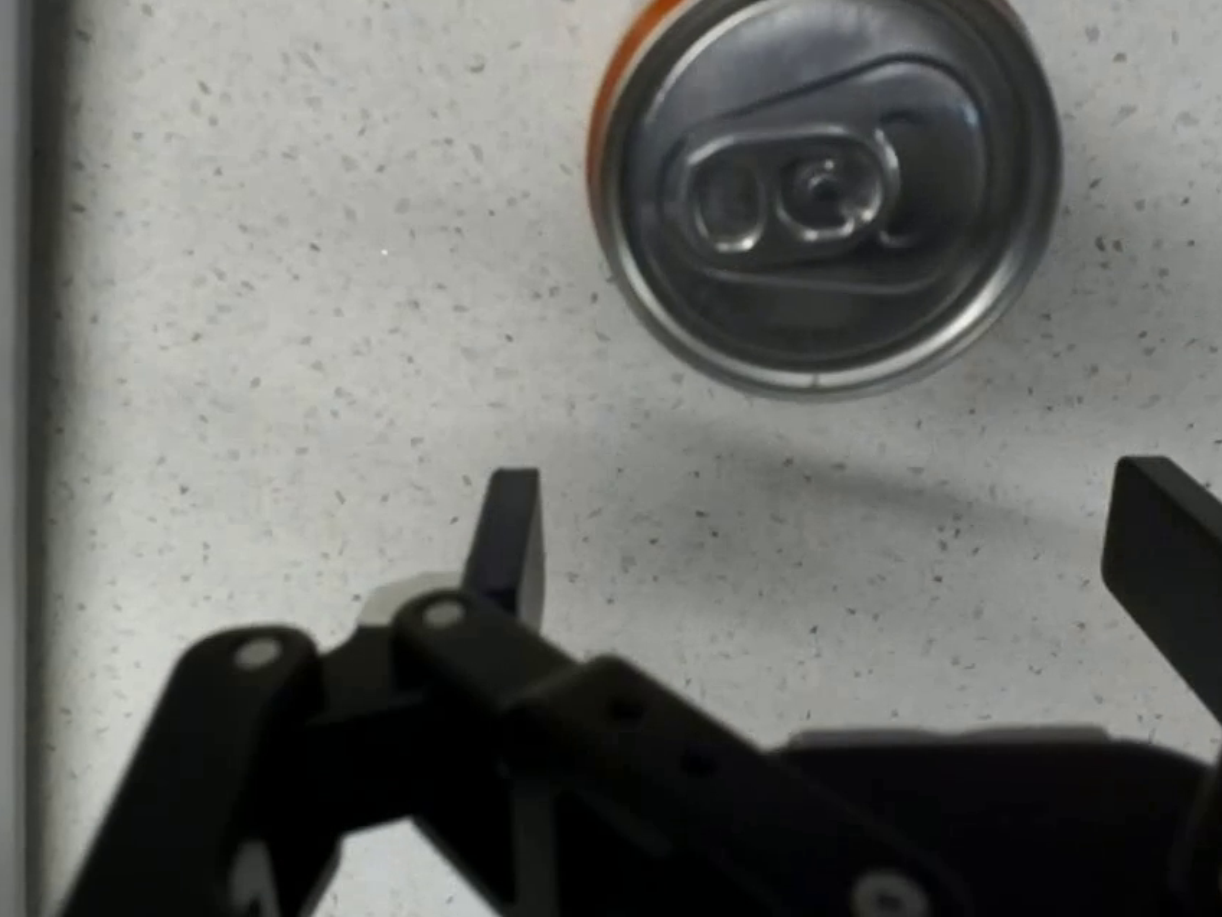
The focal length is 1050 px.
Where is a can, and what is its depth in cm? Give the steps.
Location: (826, 136)
Edges: (587, 159), (1059, 159)
Span in pixels = 1059 - 587 = 472 px
Actual span ≈ 5.4 cm
Distance = focal length × actual span / span in pixels = 1050 × 5.4 / 472 = 12.0 cm
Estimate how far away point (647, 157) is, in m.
0.122
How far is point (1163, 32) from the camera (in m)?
0.211
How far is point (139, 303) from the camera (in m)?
0.243
